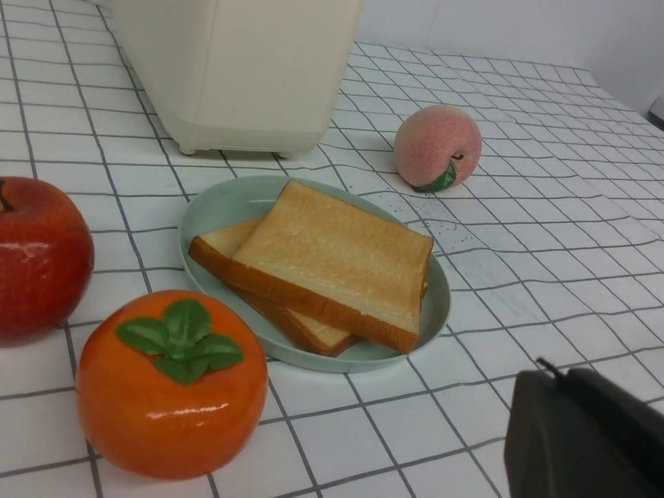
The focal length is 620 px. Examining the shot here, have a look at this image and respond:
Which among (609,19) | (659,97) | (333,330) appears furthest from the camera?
(659,97)

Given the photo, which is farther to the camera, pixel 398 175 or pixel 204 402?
pixel 398 175

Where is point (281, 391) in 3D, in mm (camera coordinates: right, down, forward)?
(-27, 77, 336)

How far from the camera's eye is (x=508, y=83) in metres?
0.968

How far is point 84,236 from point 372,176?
1.049ft

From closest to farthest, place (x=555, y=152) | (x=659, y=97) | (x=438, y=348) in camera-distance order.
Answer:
(x=438, y=348), (x=555, y=152), (x=659, y=97)

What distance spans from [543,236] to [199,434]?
1.440ft

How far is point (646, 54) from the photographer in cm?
116.8

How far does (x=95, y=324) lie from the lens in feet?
1.076

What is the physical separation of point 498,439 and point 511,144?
482 mm

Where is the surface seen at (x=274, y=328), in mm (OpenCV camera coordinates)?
(-34, 47, 367)

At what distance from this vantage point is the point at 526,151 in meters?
0.759

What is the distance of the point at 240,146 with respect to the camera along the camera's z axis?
48.6cm

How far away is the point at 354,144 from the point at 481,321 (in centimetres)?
24.1

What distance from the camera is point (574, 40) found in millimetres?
1071

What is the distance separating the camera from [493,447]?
354mm

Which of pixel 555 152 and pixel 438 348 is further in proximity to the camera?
pixel 555 152

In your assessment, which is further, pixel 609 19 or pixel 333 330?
pixel 609 19

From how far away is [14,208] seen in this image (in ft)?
0.911

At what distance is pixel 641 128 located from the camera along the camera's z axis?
3.291 feet

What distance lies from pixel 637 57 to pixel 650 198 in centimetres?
52.4

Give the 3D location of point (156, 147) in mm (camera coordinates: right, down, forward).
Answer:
(-138, -80, 489)

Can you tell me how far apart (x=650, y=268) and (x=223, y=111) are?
0.433 m
